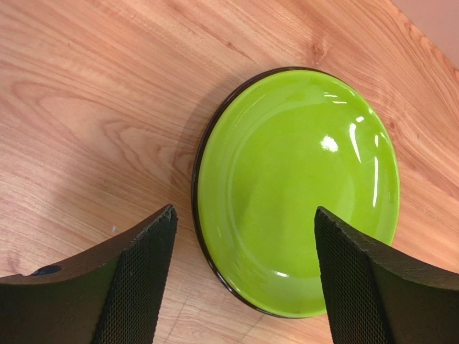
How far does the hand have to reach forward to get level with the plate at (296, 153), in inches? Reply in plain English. The axial distance from the jaws to the plate at (296, 153) is 2.5 in.
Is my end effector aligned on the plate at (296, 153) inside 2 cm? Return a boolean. false
